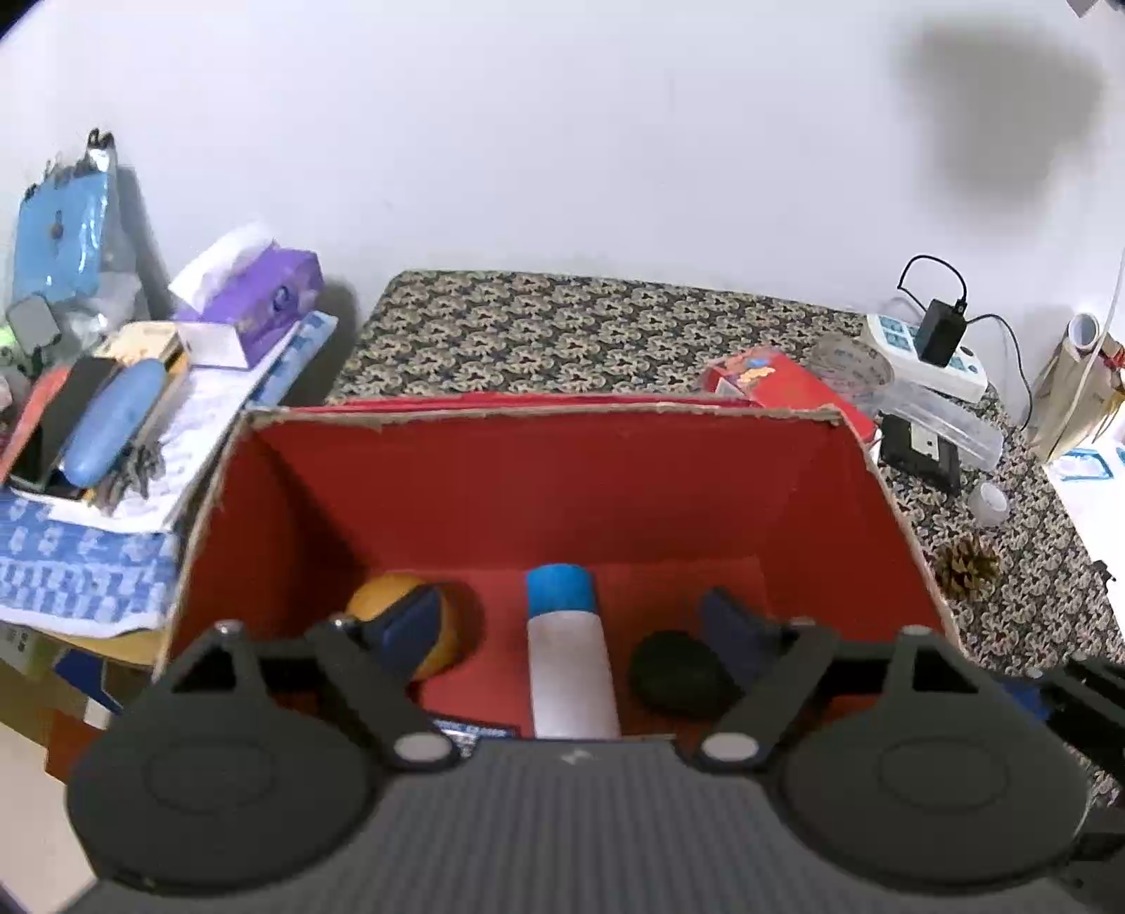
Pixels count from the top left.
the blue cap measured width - 1.4 in
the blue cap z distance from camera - 11.1 in
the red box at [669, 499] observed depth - 10.9 in
